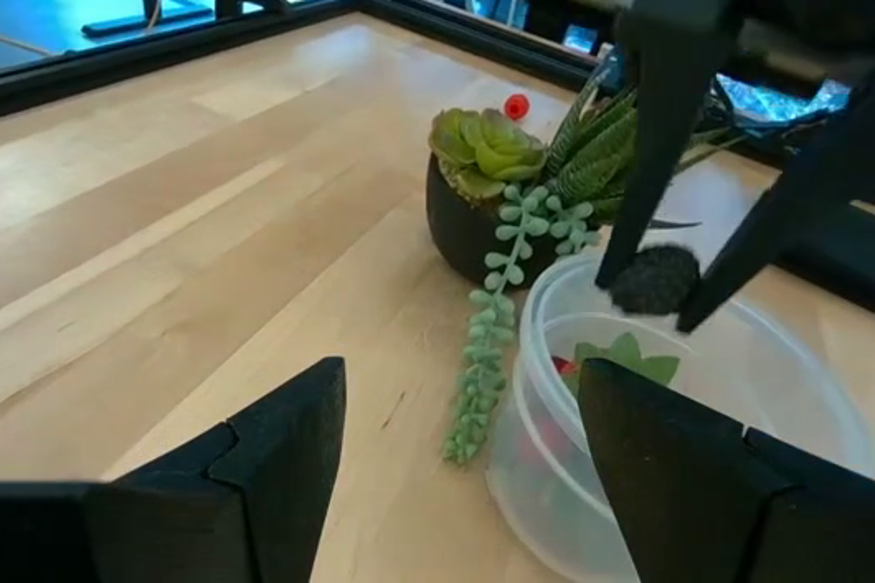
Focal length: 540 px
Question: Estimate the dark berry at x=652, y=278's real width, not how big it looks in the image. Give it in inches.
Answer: 0.8 in

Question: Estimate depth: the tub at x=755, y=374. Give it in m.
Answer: 0.195 m

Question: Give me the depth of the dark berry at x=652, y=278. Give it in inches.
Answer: 6.4 in

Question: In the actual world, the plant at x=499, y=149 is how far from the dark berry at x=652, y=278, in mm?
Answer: 132 mm

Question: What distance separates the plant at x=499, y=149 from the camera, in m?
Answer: 0.273 m

